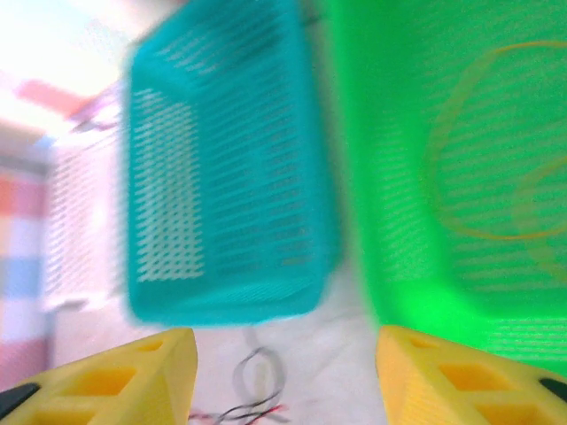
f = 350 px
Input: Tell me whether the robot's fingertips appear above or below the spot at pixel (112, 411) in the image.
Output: above
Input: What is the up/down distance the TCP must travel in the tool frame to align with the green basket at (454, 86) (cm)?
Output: up 3.9
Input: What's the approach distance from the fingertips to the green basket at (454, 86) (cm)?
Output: 25.7
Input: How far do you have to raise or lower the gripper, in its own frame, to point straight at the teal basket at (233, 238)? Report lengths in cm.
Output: down 14.9
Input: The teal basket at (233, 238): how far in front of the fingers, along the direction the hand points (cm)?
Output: 31.1
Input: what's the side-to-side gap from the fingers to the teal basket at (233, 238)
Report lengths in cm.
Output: left 6.1
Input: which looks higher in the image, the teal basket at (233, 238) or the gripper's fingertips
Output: the teal basket at (233, 238)
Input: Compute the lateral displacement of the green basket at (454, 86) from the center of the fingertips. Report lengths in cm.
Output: right 15.2
